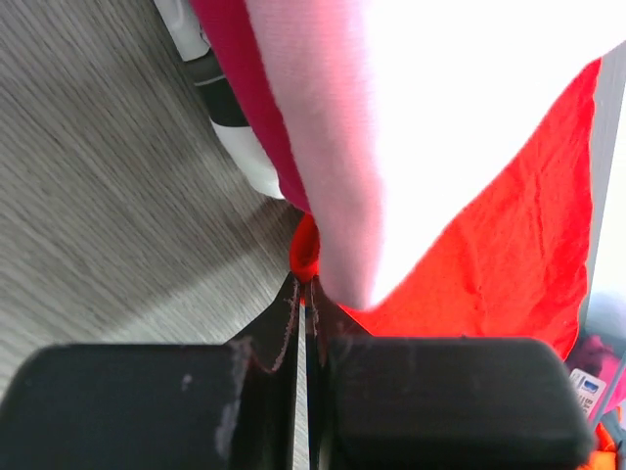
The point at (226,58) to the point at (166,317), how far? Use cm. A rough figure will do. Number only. 10
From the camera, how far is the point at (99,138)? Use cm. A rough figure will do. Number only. 11
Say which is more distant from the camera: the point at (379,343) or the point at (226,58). point at (226,58)
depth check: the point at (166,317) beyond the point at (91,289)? yes
